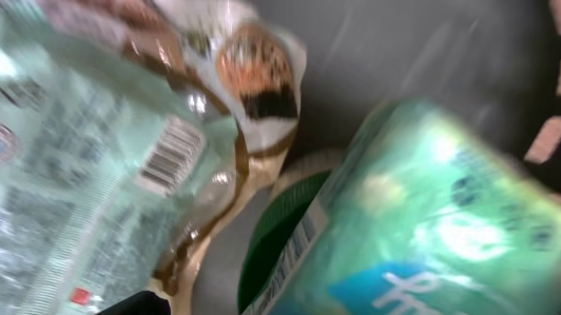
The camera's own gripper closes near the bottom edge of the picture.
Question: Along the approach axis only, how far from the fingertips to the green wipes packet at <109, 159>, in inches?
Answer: About 1.6in.

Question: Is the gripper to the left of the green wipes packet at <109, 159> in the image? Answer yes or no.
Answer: No.

